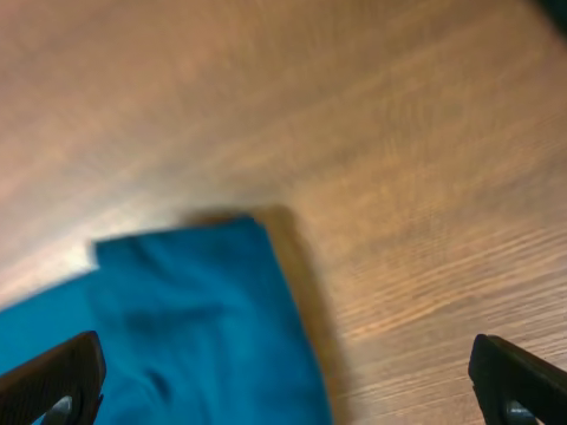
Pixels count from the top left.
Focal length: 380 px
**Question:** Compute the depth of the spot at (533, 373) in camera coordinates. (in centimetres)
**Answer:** The camera is separated from the spot at (533, 373) by 7.1 centimetres.

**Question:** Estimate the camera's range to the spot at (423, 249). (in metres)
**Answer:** The z-distance from the camera to the spot at (423, 249) is 0.217 metres.

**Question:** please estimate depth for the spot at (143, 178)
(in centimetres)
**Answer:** Looking through the camera, the spot at (143, 178) is about 27.2 centimetres away.

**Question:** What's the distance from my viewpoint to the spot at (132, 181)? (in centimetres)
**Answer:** Along the camera's viewing axis, the spot at (132, 181) is 27.5 centimetres out.

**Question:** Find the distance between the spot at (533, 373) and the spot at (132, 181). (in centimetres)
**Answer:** Measured in 3D, the distance from the spot at (533, 373) to the spot at (132, 181) is 26.1 centimetres.

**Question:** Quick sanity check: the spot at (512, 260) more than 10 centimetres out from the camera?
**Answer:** yes

